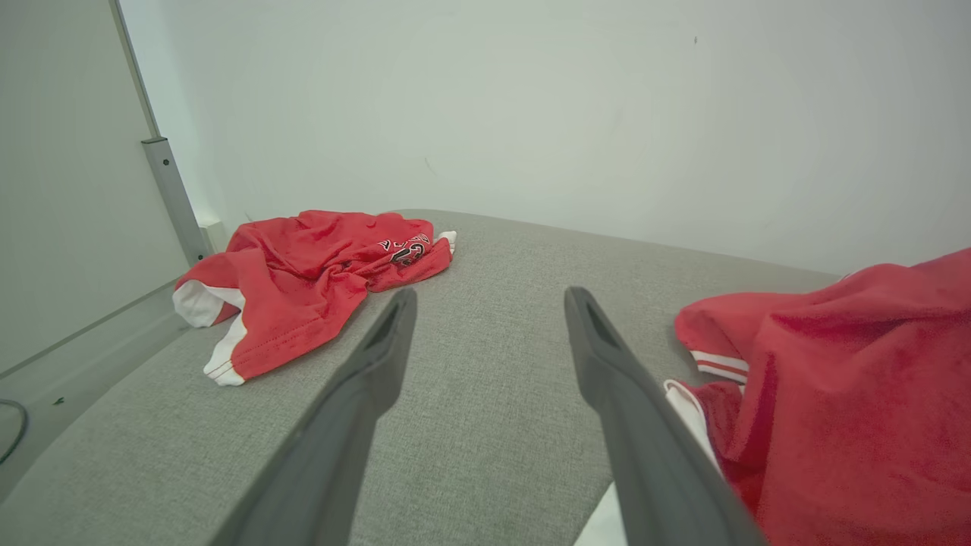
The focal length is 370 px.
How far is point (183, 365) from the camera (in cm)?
26.8
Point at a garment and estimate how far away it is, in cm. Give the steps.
Pixel: (291, 277)
Endpoints: (199, 327), (411, 219)
Apparent size = sqrt((411 - 199)**2 + (327 - 219)**2) = 238 px
True size ~ 22.6 cm
Distance = focal length * true size / apparent size = 370 * 22.6 / 238 = 35.1 cm
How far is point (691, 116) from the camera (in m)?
0.534
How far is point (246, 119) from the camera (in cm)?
72.6
